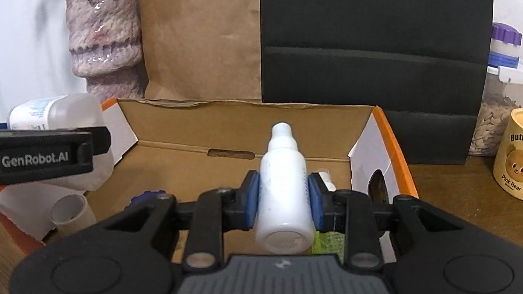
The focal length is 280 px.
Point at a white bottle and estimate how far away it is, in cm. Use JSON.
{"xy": [284, 223], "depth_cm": 10.2}
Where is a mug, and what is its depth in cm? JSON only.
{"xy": [518, 172], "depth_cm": 21.9}
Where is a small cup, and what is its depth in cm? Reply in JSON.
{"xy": [75, 219], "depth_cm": 14.1}
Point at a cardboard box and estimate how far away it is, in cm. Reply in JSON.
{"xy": [190, 150], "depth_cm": 33.6}
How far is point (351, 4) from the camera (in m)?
0.26
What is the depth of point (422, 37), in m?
0.26
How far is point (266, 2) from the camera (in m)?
0.28
